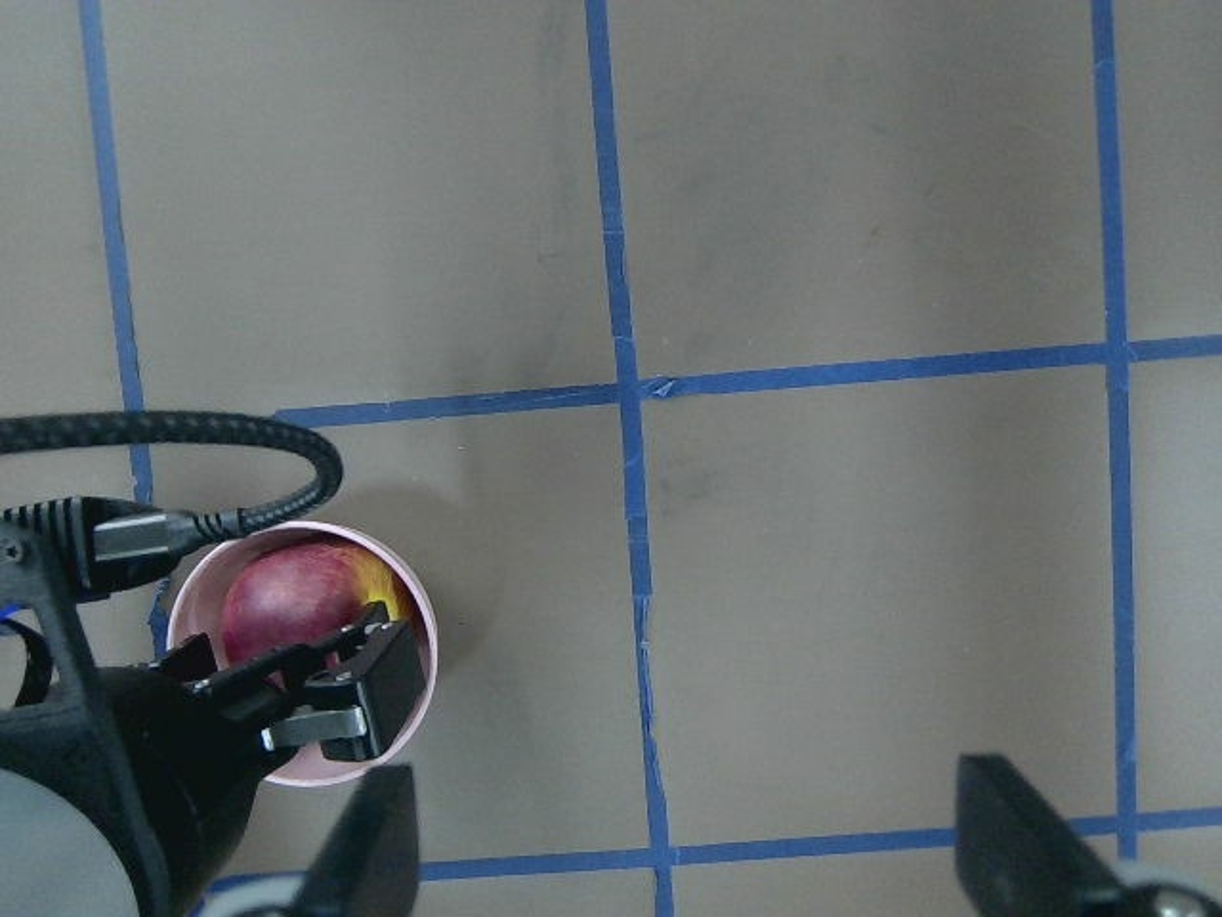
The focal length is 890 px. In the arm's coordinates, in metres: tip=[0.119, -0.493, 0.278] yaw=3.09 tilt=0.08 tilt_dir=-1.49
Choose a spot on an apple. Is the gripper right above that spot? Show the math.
Apple: at (312, 587)
Where the gripper would land: (651, 565)
Offset right in the picture ≈ -0.142 m
Offset up in the picture ≈ 0.004 m
Picture right, in the arm's axes = (cos(yaw), sin(yaw)) = (cos(3.09), sin(3.09)) = (-0.999, 0.052)
Picture up, in the arm's axes = (-sin(yaw), cos(yaw)) = (-0.052, -0.999)
Move = offset right × picture right + offset up × picture up = -0.142 × (-0.999, 0.052) + 0.004 × (-0.052, -0.999) = (0.142, -0.011) m
Target = tip + move = (0.119, -0.493) + (0.142, -0.011) = (0.261, -0.504) m
Length of the move = √(0.142² + (-0.011)²) = 0.142 m
Lined up (within 0.02 m)? 0.142 ≥ 0.02, so no
